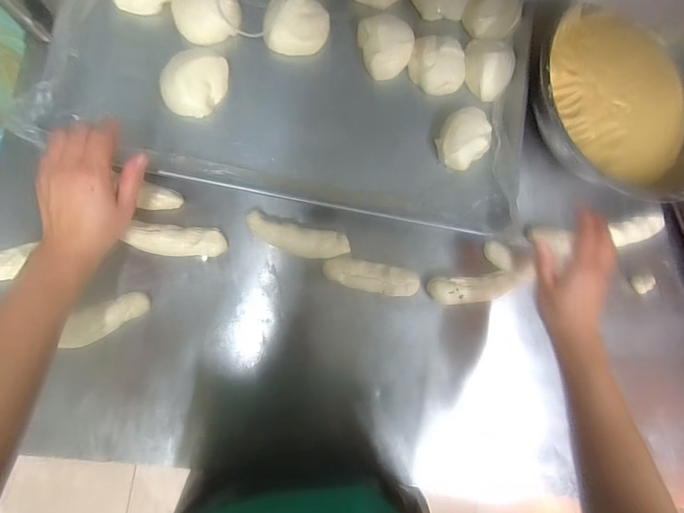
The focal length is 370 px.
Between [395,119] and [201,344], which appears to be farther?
[395,119]

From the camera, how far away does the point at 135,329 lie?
46.2cm

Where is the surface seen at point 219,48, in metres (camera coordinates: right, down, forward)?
(-0.164, -0.277, 0.498)

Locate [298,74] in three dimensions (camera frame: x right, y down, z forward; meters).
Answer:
(-0.061, -0.252, 0.515)

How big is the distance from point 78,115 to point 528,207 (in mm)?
663

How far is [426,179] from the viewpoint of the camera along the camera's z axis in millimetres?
530

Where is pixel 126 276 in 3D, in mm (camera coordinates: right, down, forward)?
(-272, 26, 470)

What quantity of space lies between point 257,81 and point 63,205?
0.956 feet

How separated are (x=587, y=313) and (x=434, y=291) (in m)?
0.18

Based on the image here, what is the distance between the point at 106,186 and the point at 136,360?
22.7 centimetres

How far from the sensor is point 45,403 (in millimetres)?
449

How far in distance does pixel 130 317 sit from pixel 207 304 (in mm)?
89

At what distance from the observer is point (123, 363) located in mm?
460

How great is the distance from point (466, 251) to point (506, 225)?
7.1 cm

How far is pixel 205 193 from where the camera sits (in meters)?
0.48

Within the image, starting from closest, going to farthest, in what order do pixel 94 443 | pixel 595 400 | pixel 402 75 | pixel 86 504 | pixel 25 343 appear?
1. pixel 25 343
2. pixel 595 400
3. pixel 94 443
4. pixel 402 75
5. pixel 86 504

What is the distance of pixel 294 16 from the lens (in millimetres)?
493

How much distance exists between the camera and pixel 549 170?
24.70 inches

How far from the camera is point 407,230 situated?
1.699 feet

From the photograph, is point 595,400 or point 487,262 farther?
point 487,262

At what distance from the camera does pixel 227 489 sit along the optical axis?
470 mm

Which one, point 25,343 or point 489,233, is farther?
point 489,233

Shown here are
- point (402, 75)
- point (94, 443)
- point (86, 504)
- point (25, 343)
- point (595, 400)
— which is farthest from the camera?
point (86, 504)
